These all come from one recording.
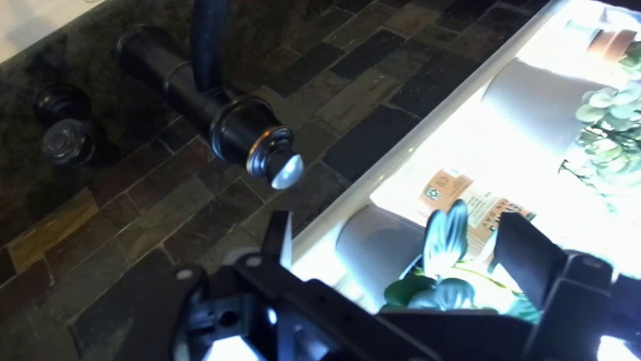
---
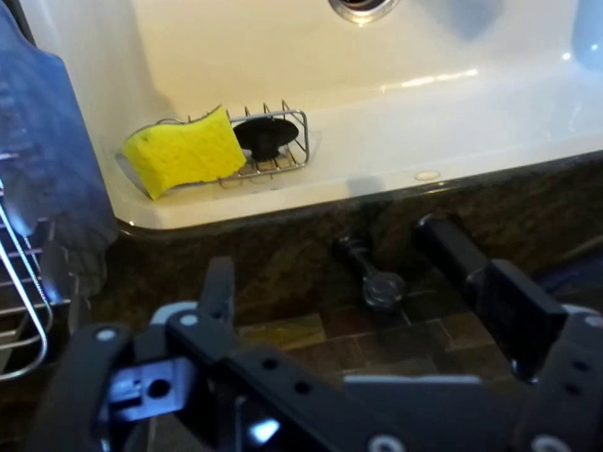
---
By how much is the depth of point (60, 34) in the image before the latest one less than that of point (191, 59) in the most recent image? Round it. 10 inches
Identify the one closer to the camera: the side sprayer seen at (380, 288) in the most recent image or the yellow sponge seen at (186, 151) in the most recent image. the side sprayer
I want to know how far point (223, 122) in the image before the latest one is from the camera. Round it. 11 inches
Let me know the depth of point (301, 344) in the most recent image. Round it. 21 inches
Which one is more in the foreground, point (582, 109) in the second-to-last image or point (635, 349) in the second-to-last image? point (635, 349) in the second-to-last image
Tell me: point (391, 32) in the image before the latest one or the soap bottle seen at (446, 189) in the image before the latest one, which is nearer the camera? the soap bottle seen at (446, 189) in the image before the latest one
